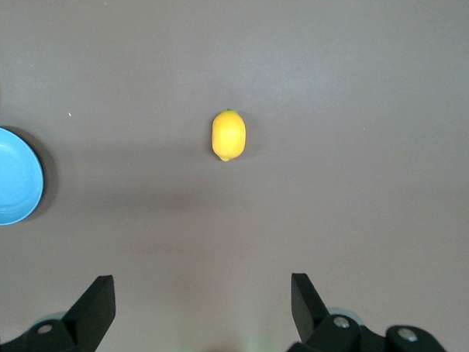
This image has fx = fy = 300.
Q1. The lemon: left or right of the hand?
Options: right | left
A1. right

Q2. What's the image-vertical offset of the lemon from the gripper's line in the wrist camera?
Options: up: 4 inches | down: 4 inches
A2. up: 4 inches

Q3. gripper pushed 7.1 inches where it points... still short of the lemon?
Options: Yes | No
A3. Yes

